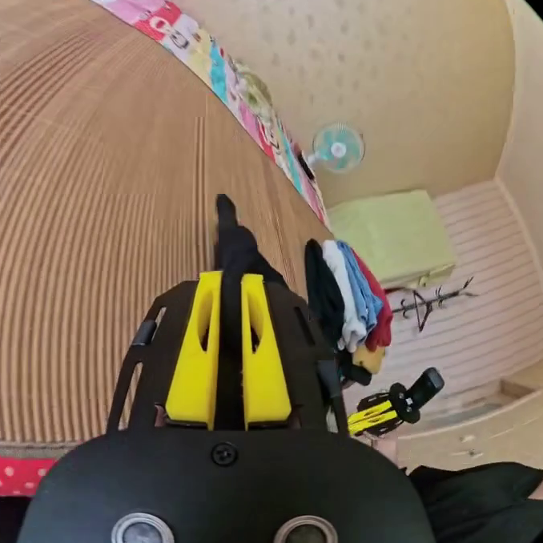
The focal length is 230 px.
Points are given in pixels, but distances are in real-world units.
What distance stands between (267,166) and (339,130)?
0.94 m

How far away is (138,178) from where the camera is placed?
0.826 ft

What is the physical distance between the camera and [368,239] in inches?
90.23

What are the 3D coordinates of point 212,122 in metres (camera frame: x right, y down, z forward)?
(-0.143, -0.401, 0.514)

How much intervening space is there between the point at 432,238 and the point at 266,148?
2149mm

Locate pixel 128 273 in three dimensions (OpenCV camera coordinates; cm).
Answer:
(-15.0, 0.1, 20.7)

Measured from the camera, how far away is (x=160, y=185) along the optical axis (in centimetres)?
28.8

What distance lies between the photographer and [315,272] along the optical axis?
2.617 ft

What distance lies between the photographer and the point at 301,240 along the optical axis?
2.860 feet

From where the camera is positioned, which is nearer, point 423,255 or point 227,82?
point 227,82

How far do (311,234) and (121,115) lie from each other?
902 millimetres

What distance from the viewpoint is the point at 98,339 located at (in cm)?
15.8

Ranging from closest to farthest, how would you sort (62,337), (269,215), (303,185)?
(62,337) < (269,215) < (303,185)

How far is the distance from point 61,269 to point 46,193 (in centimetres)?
8.1

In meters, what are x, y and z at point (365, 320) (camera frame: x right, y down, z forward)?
(0.308, 0.155, 0.696)

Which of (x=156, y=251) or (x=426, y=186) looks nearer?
(x=156, y=251)

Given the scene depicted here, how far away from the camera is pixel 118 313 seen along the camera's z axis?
0.18 meters

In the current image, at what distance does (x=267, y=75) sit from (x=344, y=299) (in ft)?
4.67

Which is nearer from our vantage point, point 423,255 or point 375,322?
point 375,322

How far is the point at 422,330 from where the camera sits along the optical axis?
2226 millimetres

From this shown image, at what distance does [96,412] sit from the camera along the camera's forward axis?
0.13 metres

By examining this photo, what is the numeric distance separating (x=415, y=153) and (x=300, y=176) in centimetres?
147.1

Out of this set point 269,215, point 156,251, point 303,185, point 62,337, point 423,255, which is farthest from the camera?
point 423,255
